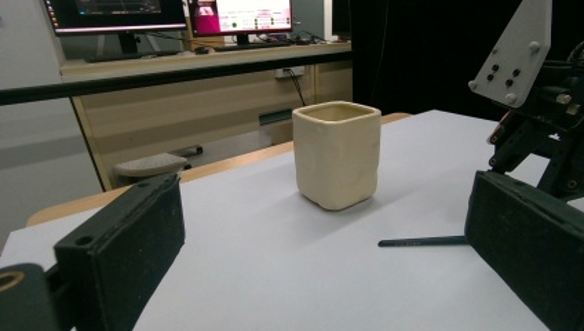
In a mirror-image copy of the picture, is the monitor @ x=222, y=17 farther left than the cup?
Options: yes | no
no
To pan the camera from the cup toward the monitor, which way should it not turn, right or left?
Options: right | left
right
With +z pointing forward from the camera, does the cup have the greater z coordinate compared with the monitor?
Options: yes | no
no
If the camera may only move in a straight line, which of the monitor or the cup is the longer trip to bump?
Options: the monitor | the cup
the monitor
